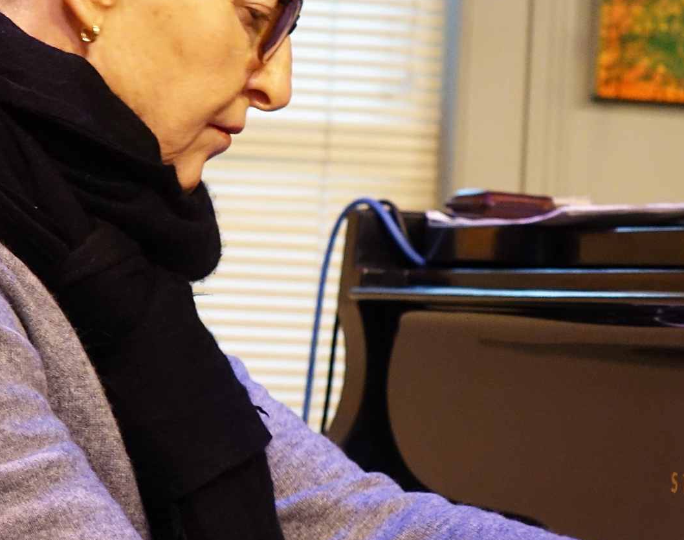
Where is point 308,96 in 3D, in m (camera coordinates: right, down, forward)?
(-0.07, -0.38, 3.07)

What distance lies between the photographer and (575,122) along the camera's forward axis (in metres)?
2.99

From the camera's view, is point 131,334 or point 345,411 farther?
point 345,411

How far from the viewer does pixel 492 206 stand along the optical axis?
1.91 metres

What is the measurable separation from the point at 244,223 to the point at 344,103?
1.12 ft

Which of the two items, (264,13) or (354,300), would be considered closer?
(264,13)

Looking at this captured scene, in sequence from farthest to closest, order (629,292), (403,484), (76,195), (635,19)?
(635,19) > (403,484) > (629,292) > (76,195)

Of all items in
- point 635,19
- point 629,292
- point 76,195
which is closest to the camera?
point 76,195

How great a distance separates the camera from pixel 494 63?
2982 mm

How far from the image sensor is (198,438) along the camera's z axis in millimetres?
1061

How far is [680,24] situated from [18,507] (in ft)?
7.95

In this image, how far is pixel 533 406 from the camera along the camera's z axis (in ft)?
5.07

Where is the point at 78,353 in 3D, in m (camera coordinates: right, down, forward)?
(-0.19, 0.06, 0.99)

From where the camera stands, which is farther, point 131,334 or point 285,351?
point 285,351

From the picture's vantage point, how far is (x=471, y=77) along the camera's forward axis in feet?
9.79

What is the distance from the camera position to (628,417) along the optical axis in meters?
1.43

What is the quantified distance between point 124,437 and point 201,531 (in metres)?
0.09

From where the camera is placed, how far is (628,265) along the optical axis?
5.24 ft

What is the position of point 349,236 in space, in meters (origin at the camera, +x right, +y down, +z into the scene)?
(0.01, -0.04, 1.86)

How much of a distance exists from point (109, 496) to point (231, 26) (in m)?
0.39

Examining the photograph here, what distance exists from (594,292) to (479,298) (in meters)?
0.19

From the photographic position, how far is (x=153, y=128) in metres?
1.08

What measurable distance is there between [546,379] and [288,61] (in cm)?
54
